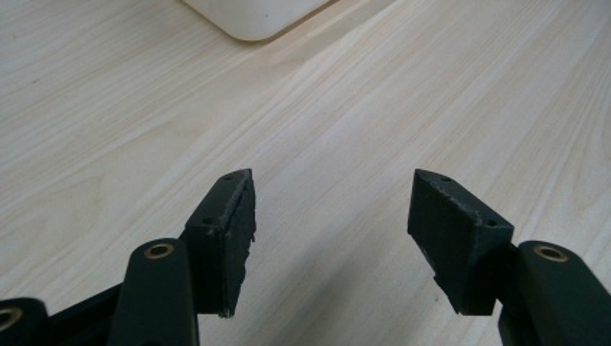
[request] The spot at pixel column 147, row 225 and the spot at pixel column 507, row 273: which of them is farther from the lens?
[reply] The spot at pixel column 147, row 225 is further away.
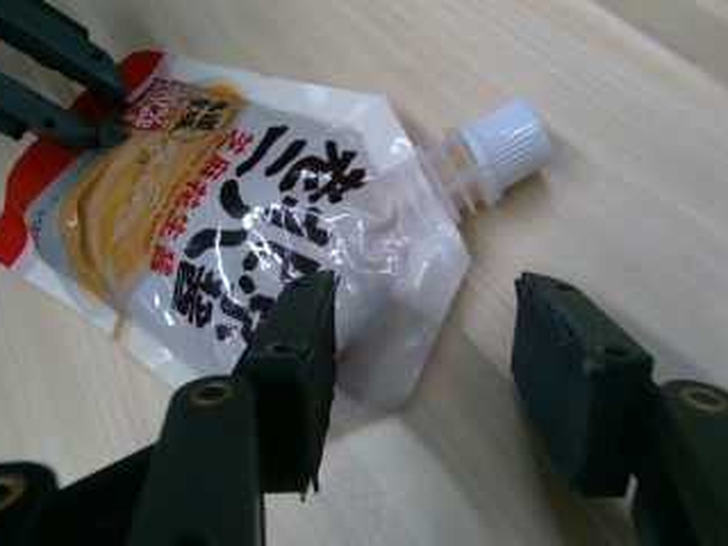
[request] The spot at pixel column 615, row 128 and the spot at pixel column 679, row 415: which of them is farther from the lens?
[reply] The spot at pixel column 615, row 128 is further away.
